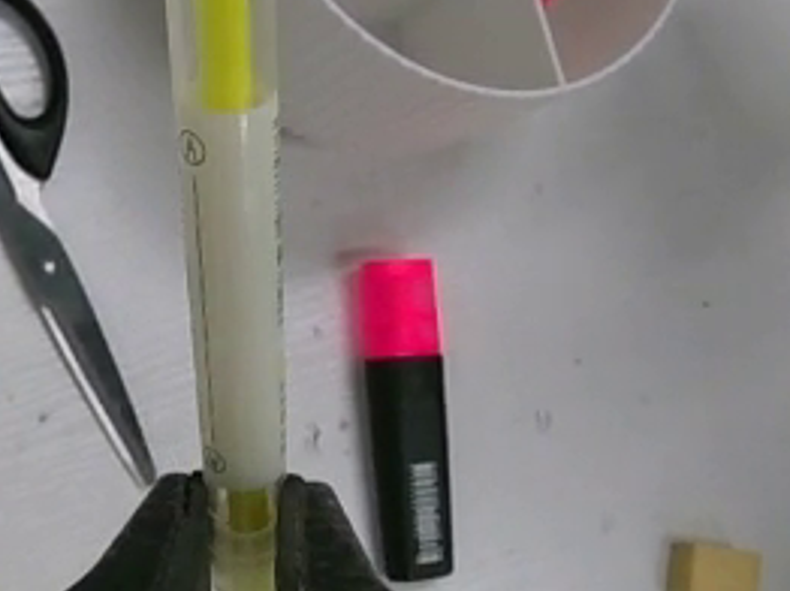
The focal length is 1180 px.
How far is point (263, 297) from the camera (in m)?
0.126
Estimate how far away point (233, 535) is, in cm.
13.6
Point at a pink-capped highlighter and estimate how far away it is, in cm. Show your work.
Pixel: (396, 293)
Edge pixels: (391, 259), (425, 577)
Size in the image = sqrt((425 - 391)**2 + (577 - 259)**2) = 320 px
True size ~ 10.3 cm
Distance from the camera = focal length * true size / size in the image = 1180 * 10.3 / 320 = 38.0 cm
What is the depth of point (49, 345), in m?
0.348
